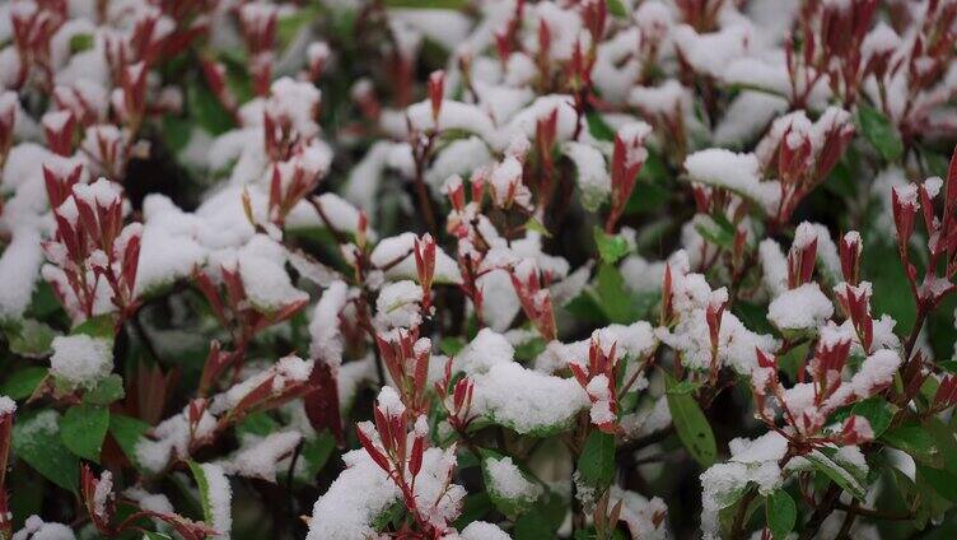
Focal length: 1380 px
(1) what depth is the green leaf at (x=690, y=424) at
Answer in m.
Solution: The depth is 0.826m.
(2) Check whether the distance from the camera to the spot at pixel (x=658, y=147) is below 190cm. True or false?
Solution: True.
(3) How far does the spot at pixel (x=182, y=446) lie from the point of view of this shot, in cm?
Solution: 84.9cm from the camera.
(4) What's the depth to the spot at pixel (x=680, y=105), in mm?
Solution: About 997mm.
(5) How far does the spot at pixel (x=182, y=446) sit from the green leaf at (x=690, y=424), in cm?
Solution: About 31.0cm apart.
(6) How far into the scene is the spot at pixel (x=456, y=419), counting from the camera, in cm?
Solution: It's roughly 78.4cm from the lens.
